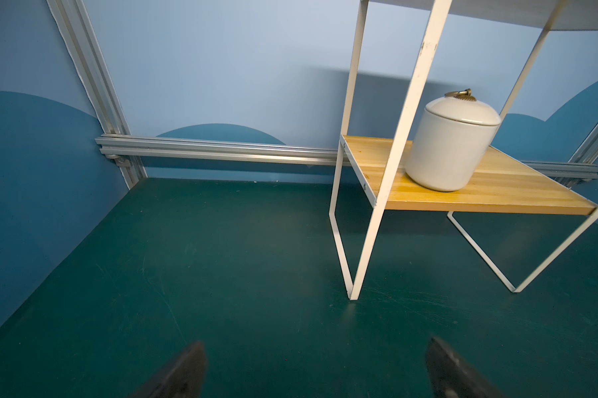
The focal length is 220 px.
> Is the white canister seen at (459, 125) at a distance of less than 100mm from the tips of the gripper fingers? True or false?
false
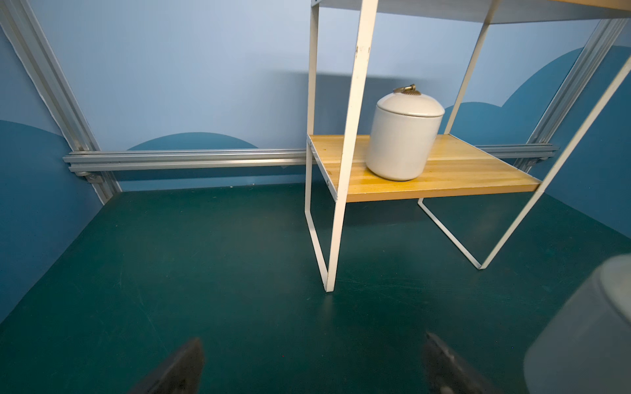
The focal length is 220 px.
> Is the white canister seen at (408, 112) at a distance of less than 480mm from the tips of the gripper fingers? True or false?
true
